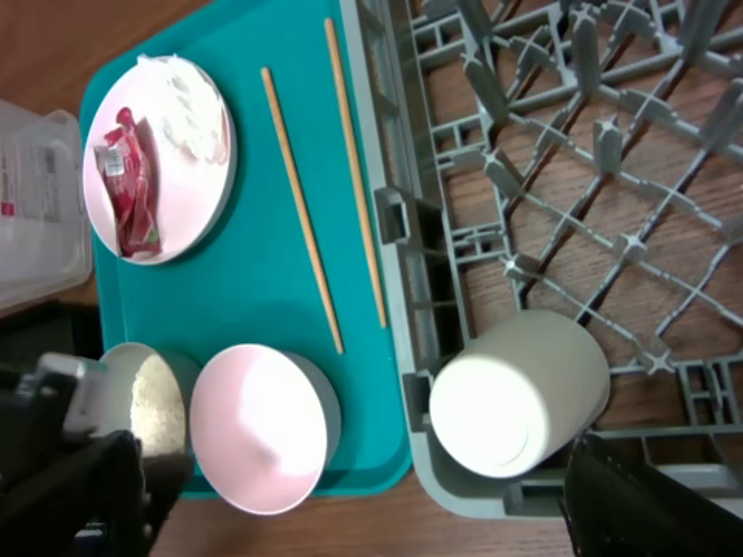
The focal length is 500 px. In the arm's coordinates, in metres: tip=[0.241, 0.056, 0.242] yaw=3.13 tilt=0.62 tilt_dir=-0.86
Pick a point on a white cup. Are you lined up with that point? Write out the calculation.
White cup: at (519, 393)
Where the gripper would land if lowered straight down: (488, 364)
Gap right in the picture ≈ 0.012 m
Gap up in the picture ≈ -0.012 m
Picture right, in the arm's axes = (cos(yaw), sin(yaw)) = (cos(3.13), sin(3.13)) = (-1.000, 0.012)
Picture up, in the arm's axes = (-sin(yaw), cos(yaw)) = (-0.012, -1.000)
Move = gap right * picture right + gap up * picture up = 0.012 * (-1.000, 0.012) + (-0.012) * (-0.012, -1.000) = (-0.012, 0.012) m
Target = tip + move = (0.241, 0.056) + (-0.012, 0.012) = (0.229, 0.068) m
Length of the move = sqrt((-0.012)^2 + 0.012^2) = 0.017 m
Lined up (within 0.02 m)? 0.017 < 0.02, so yes
